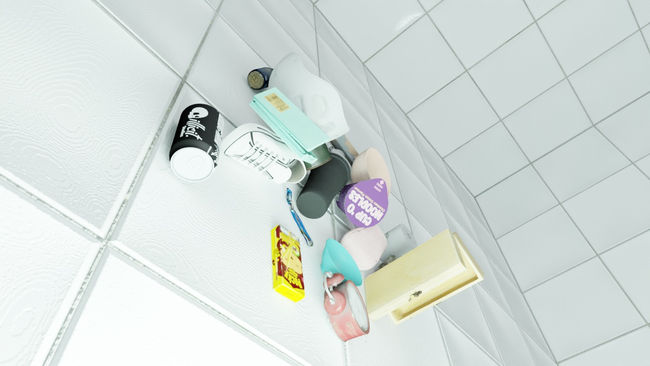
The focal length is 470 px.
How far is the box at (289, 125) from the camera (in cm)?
100.4
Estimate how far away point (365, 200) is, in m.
1.179
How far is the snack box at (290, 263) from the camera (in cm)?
88.5
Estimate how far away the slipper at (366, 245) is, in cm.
120.6
